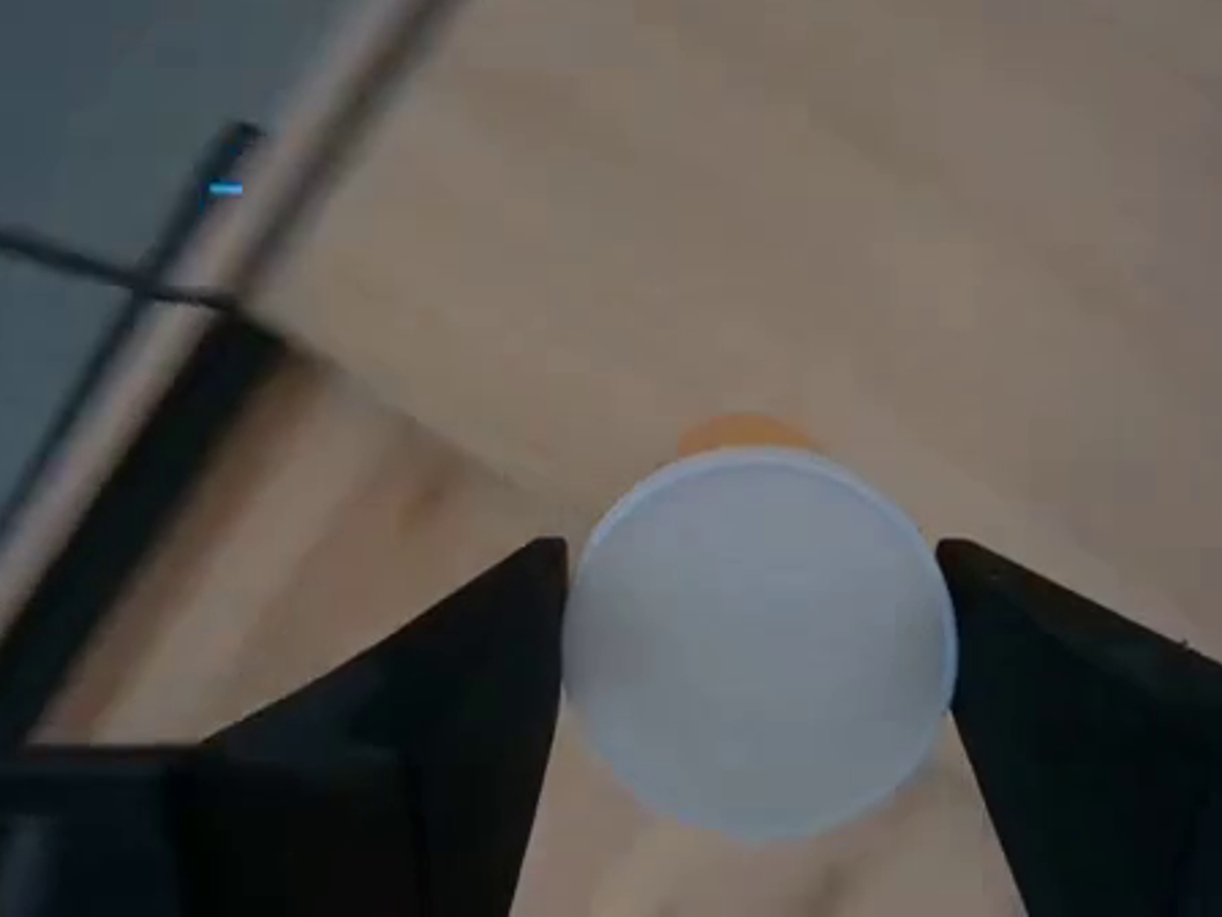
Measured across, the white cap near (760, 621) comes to 4 cm.
